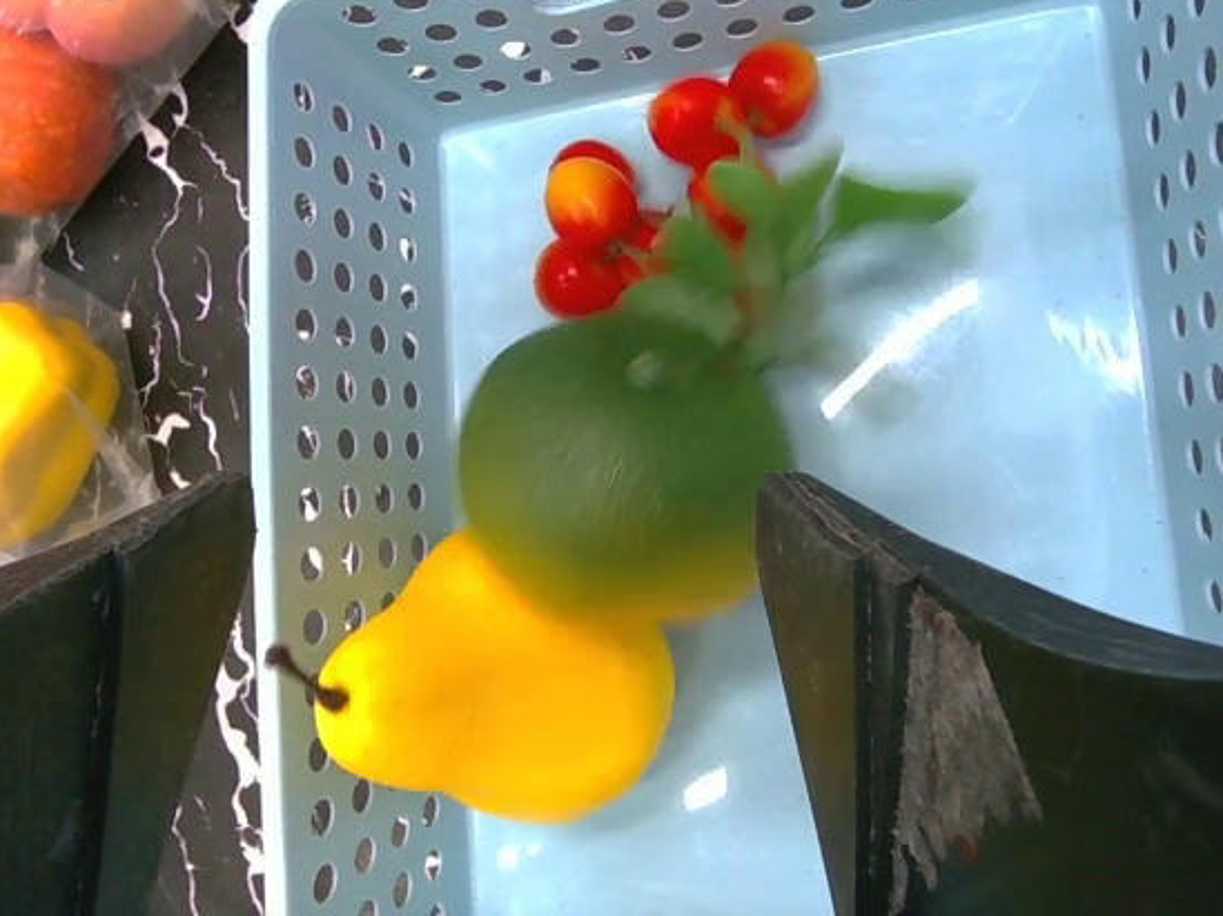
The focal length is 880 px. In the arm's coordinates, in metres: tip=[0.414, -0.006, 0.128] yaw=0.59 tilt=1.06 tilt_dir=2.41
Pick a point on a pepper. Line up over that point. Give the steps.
Pepper: pixel (3, 119)
Going straight down, the gripper lands at: (570, 490)
Gap right in the picture ≈ -0.219 m
Gap up in the picture ≈ 0.127 m
Picture right, in the arm's axes = (cos(yaw), sin(yaw)) = (cos(0.59), sin(0.59)) = (0.831, 0.556)
Picture up, in the arm's axes = (-sin(yaw), cos(yaw)) = (-0.556, 0.831)
Move = gap right × picture right + gap up × picture up = -0.219 × (0.831, 0.556) + 0.127 × (-0.556, 0.831) = (-0.253, -0.016) m
New position = tip + move = (0.414, -0.006) + (-0.253, -0.016) = (0.161, -0.022) m
Length of the move = √((-0.253)² + (-0.016)²) = 0.254 m
Lined up to begin with (within 0.02 m)? 0.254 ≥ 0.02, so no
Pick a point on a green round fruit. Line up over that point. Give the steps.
Green round fruit: pixel (618, 453)
Going straight down, the gripper lands at: (570, 490)
Gap right in the picture ≈ 0.010 m
Gap up in the picture ≈ 0.008 m
Picture right, in the arm's axes = (cos(yaw), sin(yaw)) = (cos(0.59), sin(0.59)) = (0.831, 0.556)
Picture up, in the arm's axes = (-sin(yaw), cos(yaw)) = (-0.556, 0.831)
Move = gap right × picture right + gap up × picture up = 0.010 × (0.831, 0.556) + 0.008 × (-0.556, 0.831) = (0.004, 0.012) m
New position = tip + move = (0.414, -0.006) + (0.004, 0.012) = (0.418, 0.006) m
Length of the move = √(0.004² + 0.012²) = 0.013 m
Lined up to begin with (within 0.02 m)? 0.013 < 0.02, so yes
